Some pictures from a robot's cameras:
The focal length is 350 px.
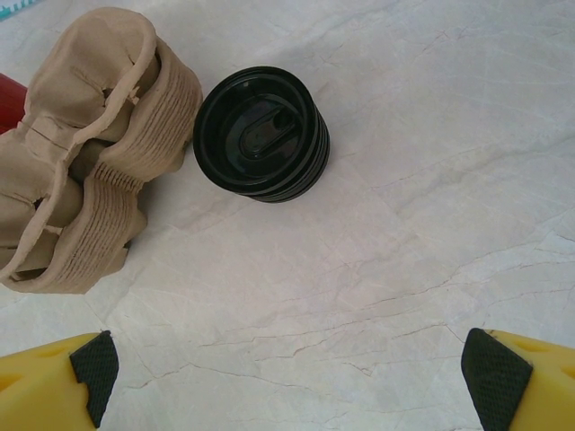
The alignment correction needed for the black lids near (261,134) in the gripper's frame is 1.8 centimetres to the left and 1.3 centimetres up.
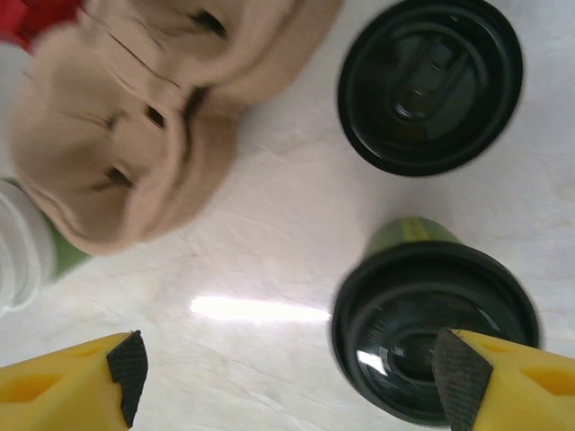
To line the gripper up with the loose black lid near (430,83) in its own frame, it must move 5.4 centimetres up.
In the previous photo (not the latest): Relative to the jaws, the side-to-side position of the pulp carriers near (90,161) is 14.0 centimetres to the left.
